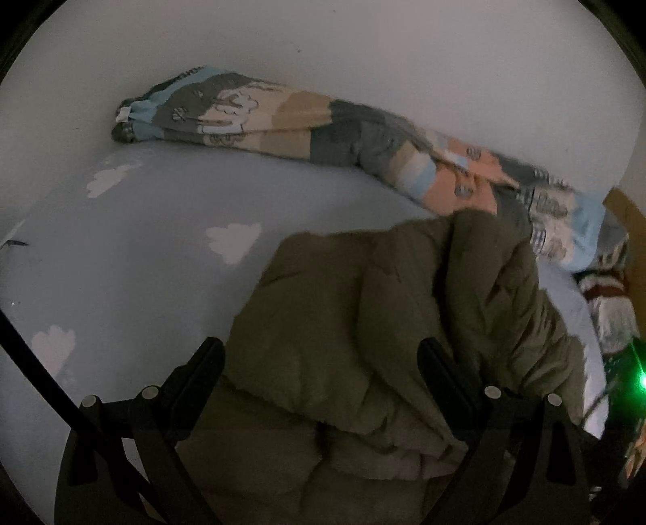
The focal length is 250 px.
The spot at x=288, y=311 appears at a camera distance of 19 centimetres.
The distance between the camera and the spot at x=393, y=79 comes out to 68 centimetres.
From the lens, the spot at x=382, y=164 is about 49 centimetres away.
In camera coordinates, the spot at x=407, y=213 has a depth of 46 centimetres.
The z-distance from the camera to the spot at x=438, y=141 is 51 centimetres.
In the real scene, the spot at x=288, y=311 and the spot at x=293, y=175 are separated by 37 centimetres, point to point.
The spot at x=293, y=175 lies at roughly 48 centimetres from the camera.
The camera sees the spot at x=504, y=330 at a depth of 15 centimetres.
